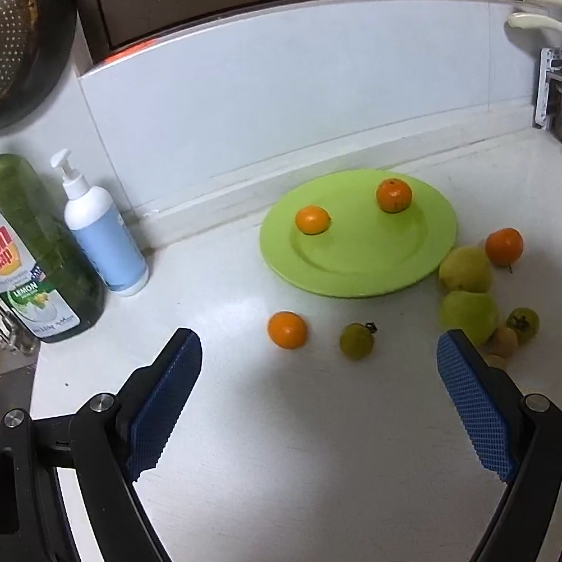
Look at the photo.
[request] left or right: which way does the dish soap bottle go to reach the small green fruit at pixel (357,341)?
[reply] Right.
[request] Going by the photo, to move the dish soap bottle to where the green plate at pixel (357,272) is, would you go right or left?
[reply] Right.
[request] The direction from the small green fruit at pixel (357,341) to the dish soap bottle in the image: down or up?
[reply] Up.
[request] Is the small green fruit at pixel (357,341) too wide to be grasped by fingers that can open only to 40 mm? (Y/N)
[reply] N.
